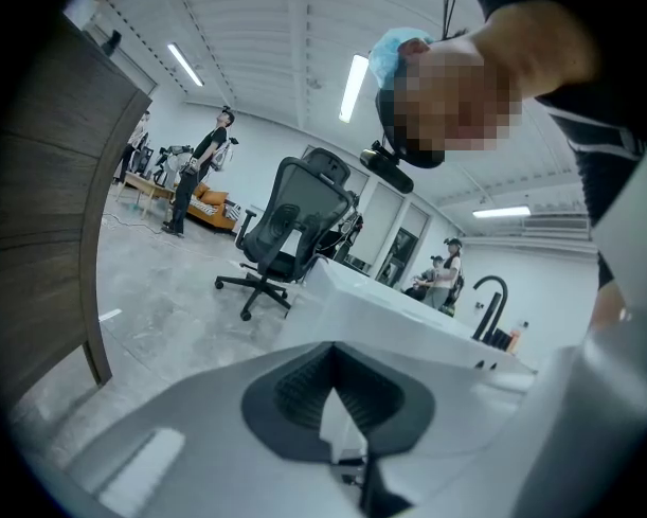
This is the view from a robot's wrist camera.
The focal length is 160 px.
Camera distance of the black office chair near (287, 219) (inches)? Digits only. 37.3
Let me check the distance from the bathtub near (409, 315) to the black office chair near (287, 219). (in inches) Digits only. 33.0
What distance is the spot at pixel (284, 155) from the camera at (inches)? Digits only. 118.9
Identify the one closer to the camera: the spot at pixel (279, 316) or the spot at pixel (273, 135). spot at pixel (279, 316)
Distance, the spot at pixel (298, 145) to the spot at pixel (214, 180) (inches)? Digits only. 77.0
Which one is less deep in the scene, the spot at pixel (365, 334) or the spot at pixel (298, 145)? spot at pixel (365, 334)
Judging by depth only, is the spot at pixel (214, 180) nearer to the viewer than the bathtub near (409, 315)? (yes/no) no
